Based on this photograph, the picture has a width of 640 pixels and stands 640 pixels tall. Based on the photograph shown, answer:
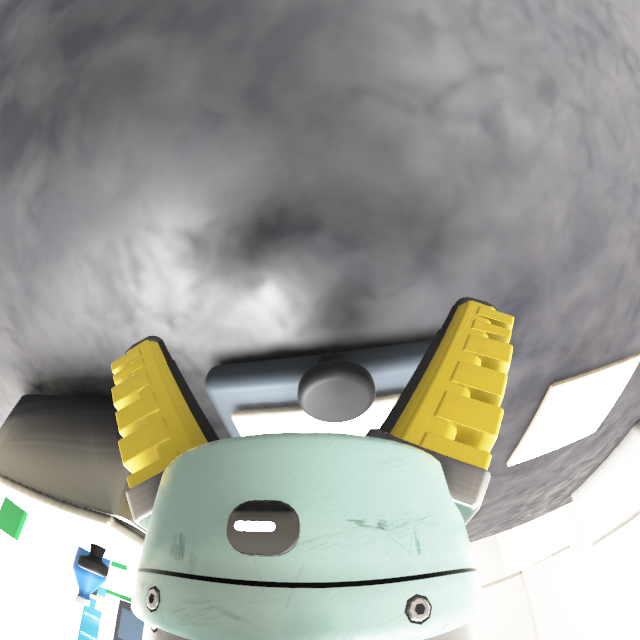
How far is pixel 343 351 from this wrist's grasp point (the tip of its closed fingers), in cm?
6.6

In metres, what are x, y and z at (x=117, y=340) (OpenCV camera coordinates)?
(-0.136, 0.014, 0.171)

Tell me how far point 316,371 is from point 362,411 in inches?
1.24

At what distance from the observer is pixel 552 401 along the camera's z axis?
215 mm

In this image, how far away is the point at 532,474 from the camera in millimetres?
328

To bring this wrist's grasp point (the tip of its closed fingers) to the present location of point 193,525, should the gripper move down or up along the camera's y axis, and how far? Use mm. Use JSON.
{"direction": "down", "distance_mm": 17}

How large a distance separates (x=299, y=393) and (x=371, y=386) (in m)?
0.032

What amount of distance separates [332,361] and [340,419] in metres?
0.032

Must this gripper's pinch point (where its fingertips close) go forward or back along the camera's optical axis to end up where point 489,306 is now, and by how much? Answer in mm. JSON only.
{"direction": "back", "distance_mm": 21}

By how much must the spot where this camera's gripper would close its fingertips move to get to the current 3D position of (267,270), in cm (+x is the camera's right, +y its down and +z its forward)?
(-2.1, -3.6, 3.2)

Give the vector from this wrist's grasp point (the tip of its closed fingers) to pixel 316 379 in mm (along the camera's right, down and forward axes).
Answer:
(4, 14, 7)

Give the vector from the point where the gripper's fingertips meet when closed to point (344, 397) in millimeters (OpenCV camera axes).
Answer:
(16, 23, 13)

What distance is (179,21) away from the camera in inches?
3.03

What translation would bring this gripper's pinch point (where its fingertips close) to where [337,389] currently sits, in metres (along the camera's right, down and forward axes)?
(0.013, 0.018, 0.010)

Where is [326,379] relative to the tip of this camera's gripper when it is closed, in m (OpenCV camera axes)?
(0.008, 0.013, 0.006)

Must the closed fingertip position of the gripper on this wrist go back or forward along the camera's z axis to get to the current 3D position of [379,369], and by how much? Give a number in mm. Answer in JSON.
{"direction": "forward", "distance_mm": 44}

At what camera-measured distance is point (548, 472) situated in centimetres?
33.8

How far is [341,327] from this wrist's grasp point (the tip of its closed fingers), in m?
0.056

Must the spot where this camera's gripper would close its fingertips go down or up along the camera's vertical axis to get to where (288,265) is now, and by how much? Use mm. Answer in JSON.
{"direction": "up", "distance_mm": 39}

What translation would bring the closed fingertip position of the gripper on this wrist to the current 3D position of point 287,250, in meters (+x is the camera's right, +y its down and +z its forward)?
(-0.011, -0.045, 0.027)
